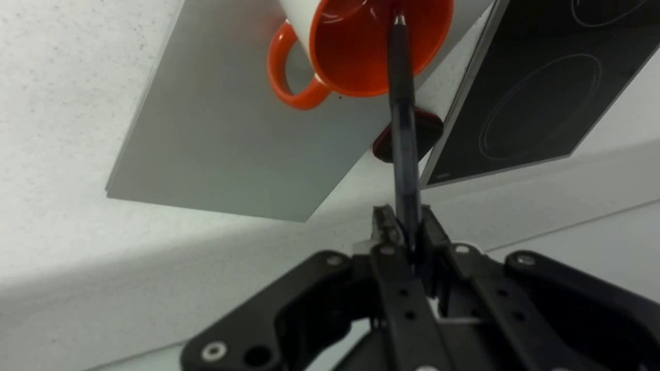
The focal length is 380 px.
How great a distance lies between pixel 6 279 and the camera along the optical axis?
0.417 metres

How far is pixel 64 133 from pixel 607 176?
816mm

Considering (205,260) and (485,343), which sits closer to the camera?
(485,343)

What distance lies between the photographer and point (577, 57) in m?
0.453

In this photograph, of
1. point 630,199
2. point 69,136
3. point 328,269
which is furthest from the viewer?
point 630,199

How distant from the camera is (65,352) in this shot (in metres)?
0.430

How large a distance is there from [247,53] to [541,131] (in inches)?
17.59

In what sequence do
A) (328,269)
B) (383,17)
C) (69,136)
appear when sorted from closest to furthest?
(328,269) → (383,17) → (69,136)

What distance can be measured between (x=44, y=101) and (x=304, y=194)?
258 millimetres

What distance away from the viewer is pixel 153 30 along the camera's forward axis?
10.86 inches

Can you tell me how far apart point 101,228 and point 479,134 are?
1.529 feet

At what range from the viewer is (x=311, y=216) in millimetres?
518

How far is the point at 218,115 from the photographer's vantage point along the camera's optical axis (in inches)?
12.90

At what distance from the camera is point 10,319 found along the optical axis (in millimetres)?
437

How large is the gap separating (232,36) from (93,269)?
0.340m

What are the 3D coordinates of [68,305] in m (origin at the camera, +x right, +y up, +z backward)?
(-0.318, -0.143, -0.456)

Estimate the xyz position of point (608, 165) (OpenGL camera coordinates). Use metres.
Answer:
(0.514, 0.041, -0.706)

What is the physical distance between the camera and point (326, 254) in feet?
0.401

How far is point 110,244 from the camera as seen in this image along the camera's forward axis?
16.85 inches

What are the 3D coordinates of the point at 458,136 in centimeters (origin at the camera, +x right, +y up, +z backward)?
(16.2, 6.5, -48.8)

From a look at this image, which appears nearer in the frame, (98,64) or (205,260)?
(98,64)

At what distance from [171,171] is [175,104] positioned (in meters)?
0.078

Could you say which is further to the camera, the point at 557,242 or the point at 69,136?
the point at 557,242
